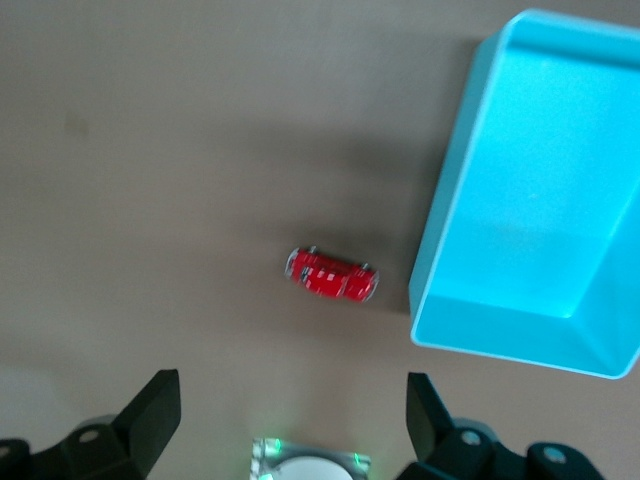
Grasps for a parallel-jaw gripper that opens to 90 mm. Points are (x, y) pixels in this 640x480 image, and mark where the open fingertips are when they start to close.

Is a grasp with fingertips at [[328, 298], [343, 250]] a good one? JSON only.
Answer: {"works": true}

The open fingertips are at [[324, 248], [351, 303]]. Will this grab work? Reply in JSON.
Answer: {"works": true}

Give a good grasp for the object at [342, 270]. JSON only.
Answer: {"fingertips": [[324, 298], [333, 247]]}

